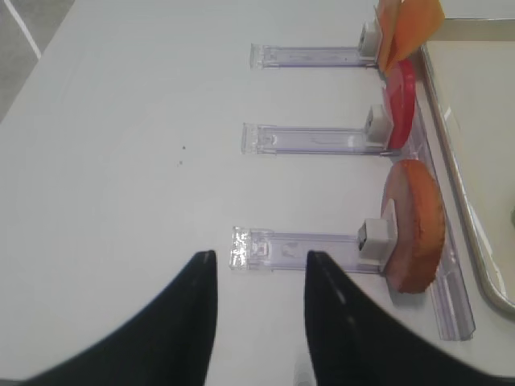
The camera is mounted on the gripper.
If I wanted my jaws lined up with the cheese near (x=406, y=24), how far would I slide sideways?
162 mm right
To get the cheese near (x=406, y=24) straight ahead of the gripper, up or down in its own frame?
up
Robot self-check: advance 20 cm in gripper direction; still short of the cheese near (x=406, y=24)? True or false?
true
